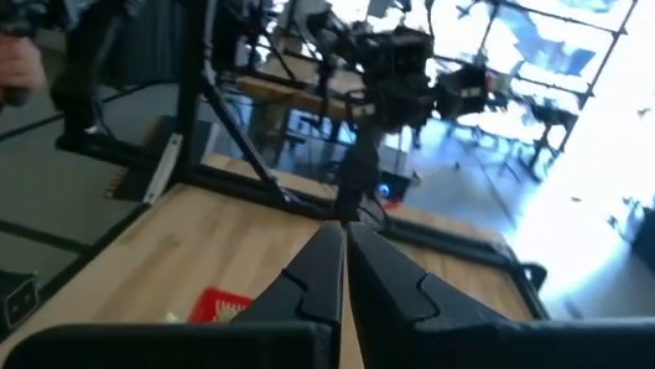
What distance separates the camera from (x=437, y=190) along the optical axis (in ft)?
10.945

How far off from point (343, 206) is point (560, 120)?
419.1 centimetres

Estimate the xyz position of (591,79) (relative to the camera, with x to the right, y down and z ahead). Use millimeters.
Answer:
(2631, -1045, 4056)

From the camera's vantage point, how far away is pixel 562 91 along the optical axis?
163.00 inches

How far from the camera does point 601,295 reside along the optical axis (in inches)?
98.72

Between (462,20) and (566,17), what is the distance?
96.5 cm

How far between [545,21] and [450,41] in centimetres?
91.2

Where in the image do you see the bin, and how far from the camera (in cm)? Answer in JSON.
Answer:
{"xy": [218, 307], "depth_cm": 51.6}

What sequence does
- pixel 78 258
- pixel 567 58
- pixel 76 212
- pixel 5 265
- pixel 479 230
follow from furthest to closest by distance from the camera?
1. pixel 567 58
2. pixel 76 212
3. pixel 5 265
4. pixel 479 230
5. pixel 78 258

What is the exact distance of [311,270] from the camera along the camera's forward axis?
77 mm

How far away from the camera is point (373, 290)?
0.247 feet

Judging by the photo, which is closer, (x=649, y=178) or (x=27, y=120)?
(x=27, y=120)

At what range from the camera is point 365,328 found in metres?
0.083

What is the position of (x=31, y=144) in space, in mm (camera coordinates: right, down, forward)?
(-1816, -246, 2397)

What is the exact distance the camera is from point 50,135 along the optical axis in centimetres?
256.7

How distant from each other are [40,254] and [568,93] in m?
4.584

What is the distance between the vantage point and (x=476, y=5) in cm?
413.5

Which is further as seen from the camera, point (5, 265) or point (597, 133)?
point (597, 133)
